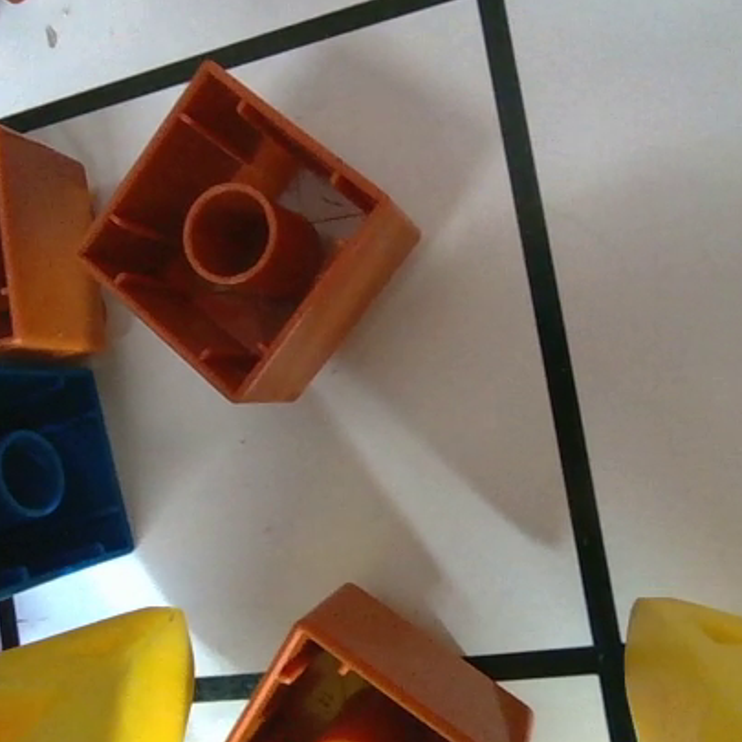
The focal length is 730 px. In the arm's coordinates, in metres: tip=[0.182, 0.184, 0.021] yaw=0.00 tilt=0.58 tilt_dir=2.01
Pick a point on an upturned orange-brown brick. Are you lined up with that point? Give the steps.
Upturned orange-brown brick: pixel (356, 719)
Going straight down, the gripper lands at: (405, 644)
Error right in the picture ≈ -0.006 m
Error up in the picture ≈ -0.009 m
Picture right, in the arm's axes = (cos(yaw), sin(yaw)) = (cos(0.00), sin(0.00)) = (1.000, 0.000)
Picture up, in the arm's axes = (-sin(yaw), cos(yaw)) = (0.000, 1.000)
Move = error right × picture right + error up × picture up = -0.006 × (1.000, 0.000) + (-0.009) × (0.000, 1.000) = (-0.006, -0.009) m
Goal = tip + move = (0.182, 0.184) + (-0.006, -0.009) = (0.176, 0.175) m
Length of the move = √((-0.006)² + (-0.009)²) = 0.011 m
Lined up (within 0.02 m)? 0.011 < 0.02, so yes
